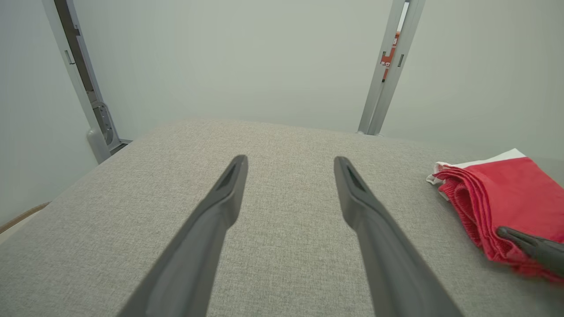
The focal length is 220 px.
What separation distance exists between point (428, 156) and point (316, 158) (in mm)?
210

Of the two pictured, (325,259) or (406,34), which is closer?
(325,259)

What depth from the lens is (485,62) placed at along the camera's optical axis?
591 millimetres

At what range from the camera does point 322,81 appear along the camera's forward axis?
68.0cm

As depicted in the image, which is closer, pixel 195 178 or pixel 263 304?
pixel 263 304

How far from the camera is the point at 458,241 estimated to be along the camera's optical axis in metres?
0.226

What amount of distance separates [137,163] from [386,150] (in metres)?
0.418

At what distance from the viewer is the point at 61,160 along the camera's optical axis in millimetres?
546

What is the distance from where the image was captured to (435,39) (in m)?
0.580

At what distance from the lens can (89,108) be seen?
2.001 feet

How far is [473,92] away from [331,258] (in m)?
0.746

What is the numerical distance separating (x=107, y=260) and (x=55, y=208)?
0.431 ft

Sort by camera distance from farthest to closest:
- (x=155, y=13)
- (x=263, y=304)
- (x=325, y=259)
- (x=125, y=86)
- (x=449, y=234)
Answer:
(x=125, y=86)
(x=155, y=13)
(x=449, y=234)
(x=325, y=259)
(x=263, y=304)

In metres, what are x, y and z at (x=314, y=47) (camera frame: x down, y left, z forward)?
(-0.306, -0.097, 0.633)

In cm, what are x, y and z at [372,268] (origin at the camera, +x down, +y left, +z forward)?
(3.7, -2.9, 6.7)

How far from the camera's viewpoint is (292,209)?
0.825ft

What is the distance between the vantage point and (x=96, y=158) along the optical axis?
2.178 feet

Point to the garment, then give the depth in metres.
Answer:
(506, 193), 0.237 metres
